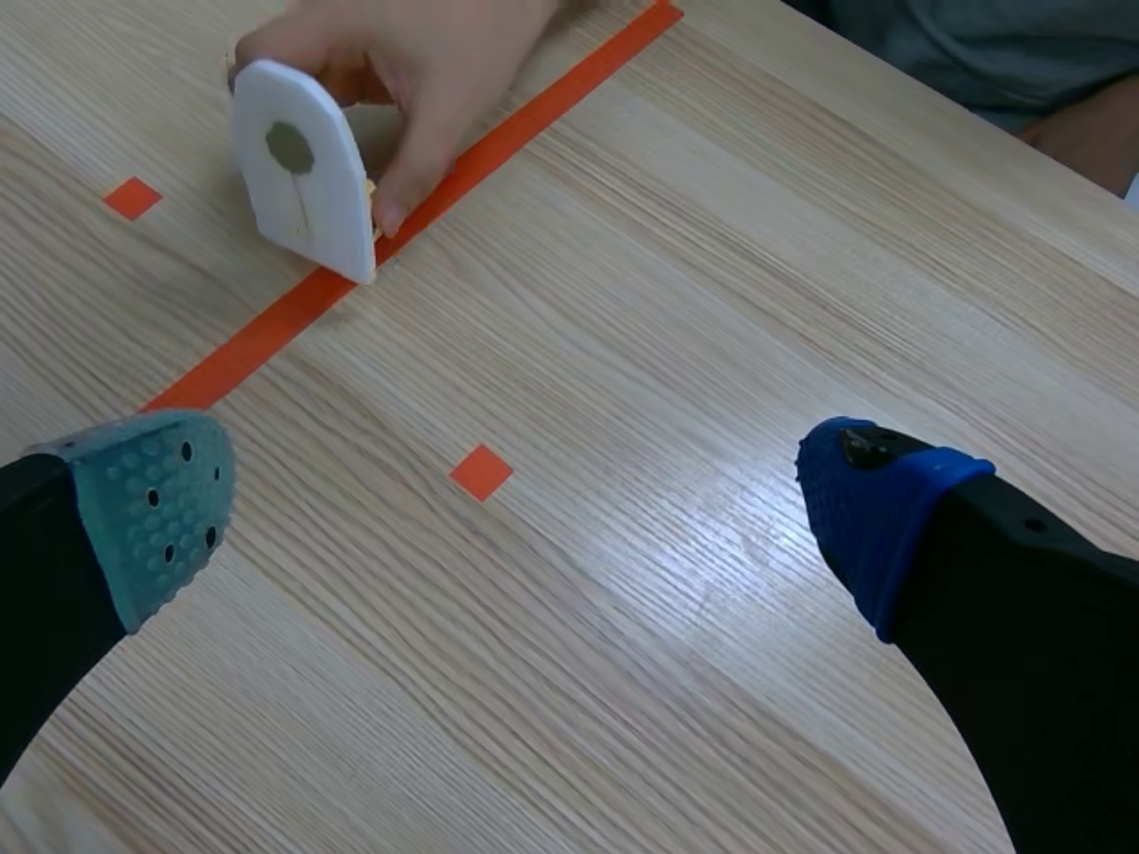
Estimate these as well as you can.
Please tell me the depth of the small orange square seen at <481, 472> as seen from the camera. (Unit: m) 0.299m
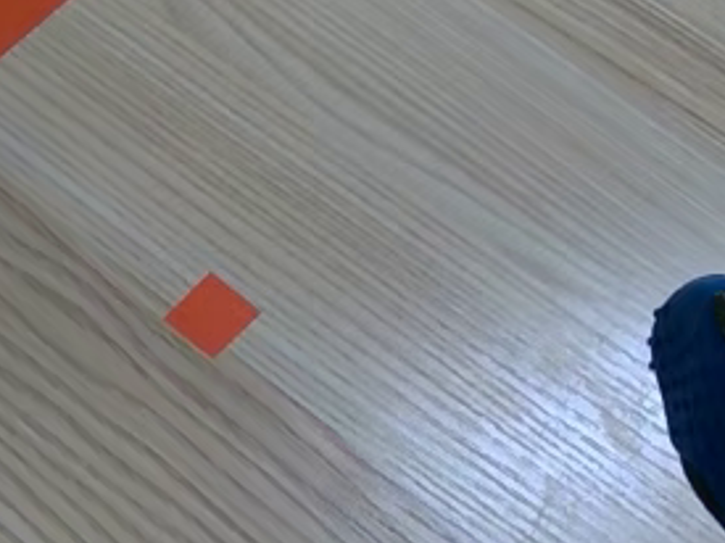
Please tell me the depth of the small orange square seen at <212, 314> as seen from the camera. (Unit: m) 0.298m
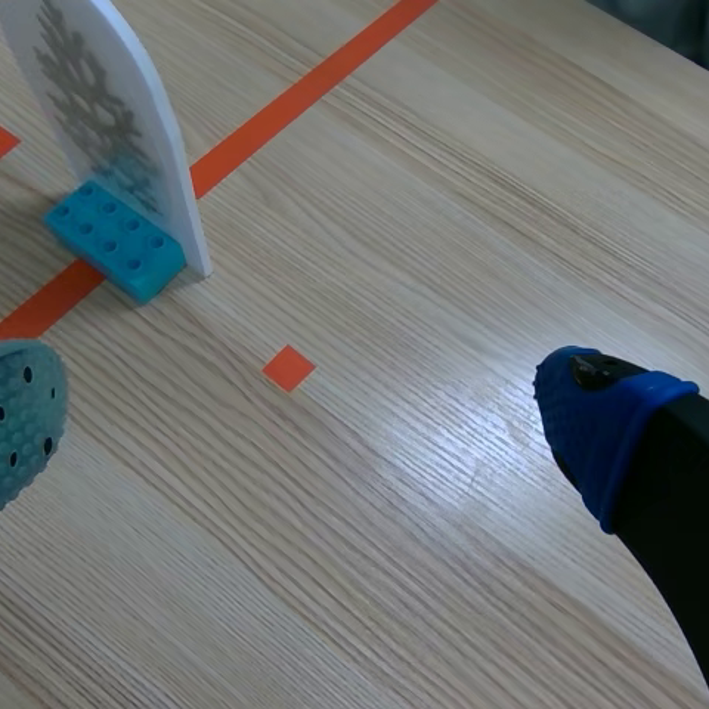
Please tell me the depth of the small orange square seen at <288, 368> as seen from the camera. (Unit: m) 0.298m
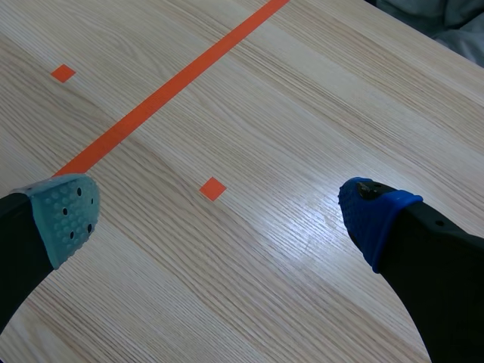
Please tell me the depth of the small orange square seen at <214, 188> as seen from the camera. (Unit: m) 0.298m
